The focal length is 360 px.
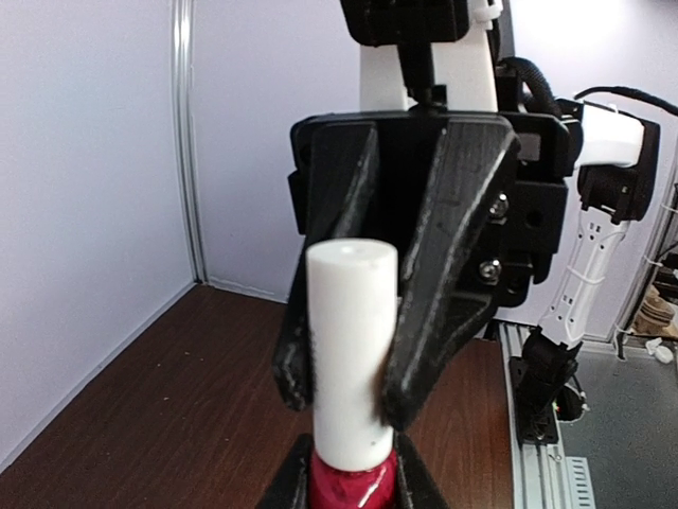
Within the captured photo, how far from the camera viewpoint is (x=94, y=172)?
50.8cm

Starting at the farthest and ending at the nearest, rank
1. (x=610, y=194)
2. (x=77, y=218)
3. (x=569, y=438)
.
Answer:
(x=77, y=218), (x=569, y=438), (x=610, y=194)

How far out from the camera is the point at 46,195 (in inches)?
16.38

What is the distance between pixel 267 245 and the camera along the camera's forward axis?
0.78 metres

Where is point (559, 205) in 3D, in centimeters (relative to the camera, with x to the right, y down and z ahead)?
(6.9, -2.0, 10.2)

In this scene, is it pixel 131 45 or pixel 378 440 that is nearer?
pixel 378 440

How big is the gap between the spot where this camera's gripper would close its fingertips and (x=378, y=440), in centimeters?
3.4

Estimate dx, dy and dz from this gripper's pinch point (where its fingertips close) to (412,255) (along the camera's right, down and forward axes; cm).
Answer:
(1.1, -5.5, -2.4)

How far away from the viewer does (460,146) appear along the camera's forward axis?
0.272 feet

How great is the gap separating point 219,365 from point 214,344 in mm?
60

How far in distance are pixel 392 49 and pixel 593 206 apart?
0.40 m

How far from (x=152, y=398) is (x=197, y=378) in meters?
0.09

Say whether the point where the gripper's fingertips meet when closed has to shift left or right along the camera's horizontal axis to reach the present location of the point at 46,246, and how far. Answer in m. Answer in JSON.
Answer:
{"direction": "left", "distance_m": 0.484}

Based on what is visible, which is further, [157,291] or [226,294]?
[226,294]

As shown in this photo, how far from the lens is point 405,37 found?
81 mm

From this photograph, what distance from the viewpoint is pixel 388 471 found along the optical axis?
6.8 cm

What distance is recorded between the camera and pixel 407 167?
103 millimetres

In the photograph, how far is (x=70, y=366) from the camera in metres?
0.48

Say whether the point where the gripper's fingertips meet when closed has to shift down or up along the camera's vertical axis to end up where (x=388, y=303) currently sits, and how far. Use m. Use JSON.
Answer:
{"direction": "up", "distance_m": 0.047}

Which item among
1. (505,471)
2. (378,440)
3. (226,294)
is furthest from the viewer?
(226,294)

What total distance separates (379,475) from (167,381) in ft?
1.93

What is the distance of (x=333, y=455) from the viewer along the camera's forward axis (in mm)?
65

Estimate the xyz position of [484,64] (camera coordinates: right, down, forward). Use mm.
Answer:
(43, -64, 95)

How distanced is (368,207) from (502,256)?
0.162ft

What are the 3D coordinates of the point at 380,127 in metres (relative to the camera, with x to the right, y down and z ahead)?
(0.010, -0.041, 0.101)

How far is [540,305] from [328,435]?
2.502 feet

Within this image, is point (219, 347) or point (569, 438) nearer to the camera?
point (569, 438)
